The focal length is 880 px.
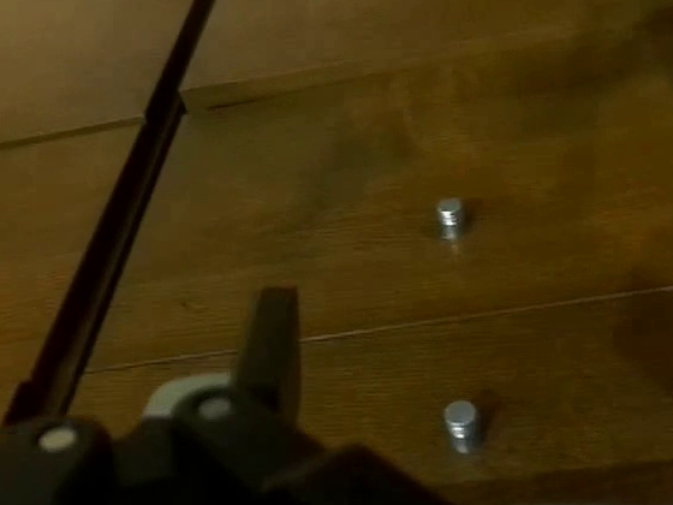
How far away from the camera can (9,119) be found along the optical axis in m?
0.635

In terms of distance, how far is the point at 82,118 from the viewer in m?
0.606

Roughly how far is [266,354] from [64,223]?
40.7cm

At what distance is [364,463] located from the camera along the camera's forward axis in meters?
0.098

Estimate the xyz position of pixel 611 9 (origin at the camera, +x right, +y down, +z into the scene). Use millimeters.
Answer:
(168, -149, 528)

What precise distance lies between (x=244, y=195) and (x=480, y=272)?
15.4 cm

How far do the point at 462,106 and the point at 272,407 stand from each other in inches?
15.49

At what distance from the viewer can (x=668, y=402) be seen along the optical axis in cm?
31.6

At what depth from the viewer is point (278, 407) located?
0.129 metres

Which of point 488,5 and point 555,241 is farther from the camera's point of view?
point 488,5

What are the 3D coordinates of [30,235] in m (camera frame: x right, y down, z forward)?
(-0.175, -0.010, 0.512)

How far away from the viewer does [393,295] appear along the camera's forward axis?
395 millimetres

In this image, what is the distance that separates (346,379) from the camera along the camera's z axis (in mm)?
364

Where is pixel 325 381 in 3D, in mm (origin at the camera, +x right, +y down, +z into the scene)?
(-5, 53, 366)

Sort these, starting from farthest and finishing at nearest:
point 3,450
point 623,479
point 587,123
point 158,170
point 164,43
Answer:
point 164,43 → point 158,170 → point 587,123 → point 623,479 → point 3,450

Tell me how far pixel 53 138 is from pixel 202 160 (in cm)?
13.5

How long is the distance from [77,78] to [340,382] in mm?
401

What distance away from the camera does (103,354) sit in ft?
1.372

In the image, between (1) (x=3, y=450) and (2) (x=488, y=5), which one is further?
(2) (x=488, y=5)

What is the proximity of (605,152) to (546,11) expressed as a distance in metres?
0.151

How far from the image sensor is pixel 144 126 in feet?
1.913

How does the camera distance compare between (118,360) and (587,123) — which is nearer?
(118,360)

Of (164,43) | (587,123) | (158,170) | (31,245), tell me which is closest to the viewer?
(587,123)
